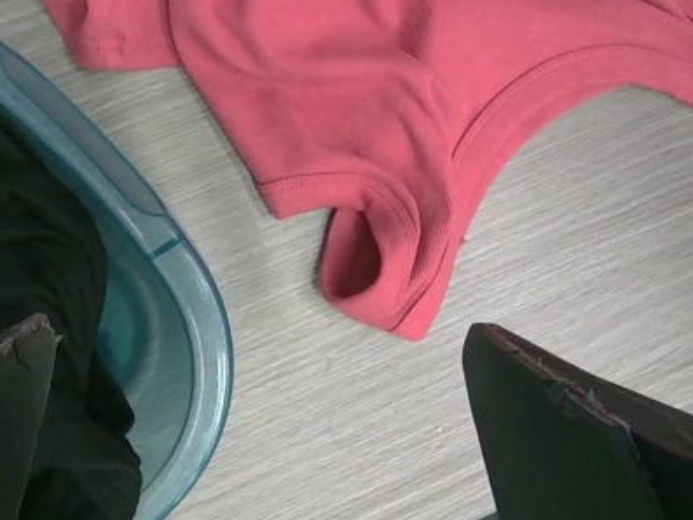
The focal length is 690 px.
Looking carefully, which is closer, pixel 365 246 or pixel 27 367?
pixel 27 367

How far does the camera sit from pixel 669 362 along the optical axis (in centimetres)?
41.1

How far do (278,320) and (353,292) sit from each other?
0.043m

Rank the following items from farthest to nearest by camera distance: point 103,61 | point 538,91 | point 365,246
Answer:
point 538,91 > point 365,246 > point 103,61

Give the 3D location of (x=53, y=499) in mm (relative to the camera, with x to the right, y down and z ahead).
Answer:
(-104, 85, 234)

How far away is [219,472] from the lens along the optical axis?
0.347m

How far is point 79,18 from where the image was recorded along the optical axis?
303 millimetres

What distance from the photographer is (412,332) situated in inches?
13.84

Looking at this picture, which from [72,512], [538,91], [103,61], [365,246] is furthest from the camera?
[538,91]

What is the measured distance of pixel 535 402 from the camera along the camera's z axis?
11.4 cm

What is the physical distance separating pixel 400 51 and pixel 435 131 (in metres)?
0.042

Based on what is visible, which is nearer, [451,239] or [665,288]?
[451,239]

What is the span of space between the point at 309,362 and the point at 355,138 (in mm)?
116

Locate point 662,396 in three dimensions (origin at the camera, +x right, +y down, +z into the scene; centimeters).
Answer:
(18.1, 7.9, 41.2)

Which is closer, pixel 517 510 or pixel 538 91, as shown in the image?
pixel 517 510

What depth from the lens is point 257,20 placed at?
0.303 m

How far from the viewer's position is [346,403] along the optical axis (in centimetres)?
36.2

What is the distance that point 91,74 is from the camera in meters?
0.314

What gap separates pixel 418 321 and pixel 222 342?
12.1 centimetres

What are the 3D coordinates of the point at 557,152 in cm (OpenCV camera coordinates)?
(11.3, -5.8, 38.1)

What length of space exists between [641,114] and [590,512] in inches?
13.48

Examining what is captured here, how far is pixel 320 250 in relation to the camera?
0.351 meters
